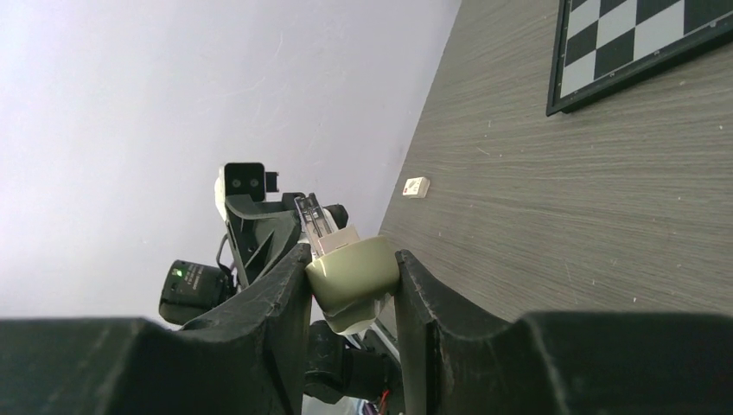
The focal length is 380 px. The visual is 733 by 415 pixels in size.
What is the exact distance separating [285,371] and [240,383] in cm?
3.3

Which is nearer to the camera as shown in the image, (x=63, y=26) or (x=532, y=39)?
(x=532, y=39)

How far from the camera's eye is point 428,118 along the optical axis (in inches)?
27.55

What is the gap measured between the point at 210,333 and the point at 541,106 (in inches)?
17.70

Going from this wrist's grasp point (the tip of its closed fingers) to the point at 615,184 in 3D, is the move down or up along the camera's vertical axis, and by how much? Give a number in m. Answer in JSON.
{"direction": "up", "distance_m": 0.041}

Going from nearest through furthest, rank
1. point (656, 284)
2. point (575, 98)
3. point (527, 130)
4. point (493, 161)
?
1. point (656, 284)
2. point (575, 98)
3. point (527, 130)
4. point (493, 161)

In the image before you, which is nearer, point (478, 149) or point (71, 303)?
point (478, 149)

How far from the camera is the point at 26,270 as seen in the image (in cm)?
64.7

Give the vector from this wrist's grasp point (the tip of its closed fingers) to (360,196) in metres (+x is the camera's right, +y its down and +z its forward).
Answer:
(-0.001, -0.051, 0.653)

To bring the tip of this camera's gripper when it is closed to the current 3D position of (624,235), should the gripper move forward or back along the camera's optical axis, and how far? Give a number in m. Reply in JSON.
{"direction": "forward", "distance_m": 0.139}

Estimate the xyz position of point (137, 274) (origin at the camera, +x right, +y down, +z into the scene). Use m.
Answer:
(-0.425, 0.117, 0.700)

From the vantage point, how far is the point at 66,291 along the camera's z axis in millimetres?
670

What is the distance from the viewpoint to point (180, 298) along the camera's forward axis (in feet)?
1.165

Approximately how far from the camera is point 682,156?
0.268m

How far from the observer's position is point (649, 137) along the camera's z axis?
29.5 centimetres

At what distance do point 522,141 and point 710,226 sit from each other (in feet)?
0.720

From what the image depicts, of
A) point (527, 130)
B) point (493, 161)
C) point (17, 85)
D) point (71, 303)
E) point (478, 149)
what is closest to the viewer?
point (527, 130)

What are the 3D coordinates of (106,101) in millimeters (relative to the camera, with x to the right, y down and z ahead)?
(-443, -192, 642)

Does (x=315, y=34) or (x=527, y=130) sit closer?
(x=527, y=130)

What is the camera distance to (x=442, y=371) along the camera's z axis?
0.211 ft

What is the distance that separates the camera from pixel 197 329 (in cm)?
6.8

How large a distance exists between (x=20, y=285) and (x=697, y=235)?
923mm

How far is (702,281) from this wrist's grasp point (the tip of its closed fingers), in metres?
0.235

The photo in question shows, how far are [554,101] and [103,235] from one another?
2.444 feet

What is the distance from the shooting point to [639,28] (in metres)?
0.311

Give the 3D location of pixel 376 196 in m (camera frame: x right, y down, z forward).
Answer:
(0.031, -0.034, 0.811)

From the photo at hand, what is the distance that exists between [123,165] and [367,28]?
532mm
